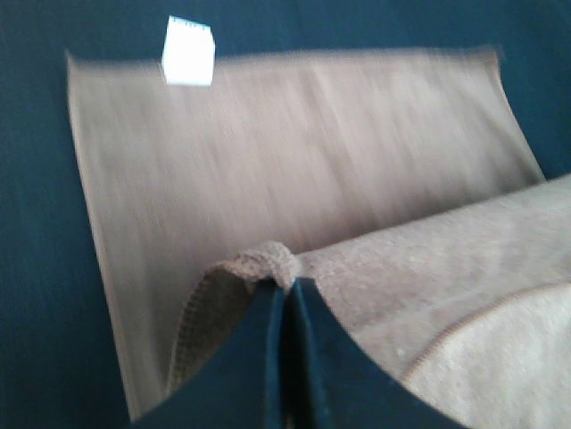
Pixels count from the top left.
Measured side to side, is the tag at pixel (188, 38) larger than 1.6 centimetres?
Yes.
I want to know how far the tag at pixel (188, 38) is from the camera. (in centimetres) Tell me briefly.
The distance from the camera to the tag at pixel (188, 38) is 28.3 centimetres.
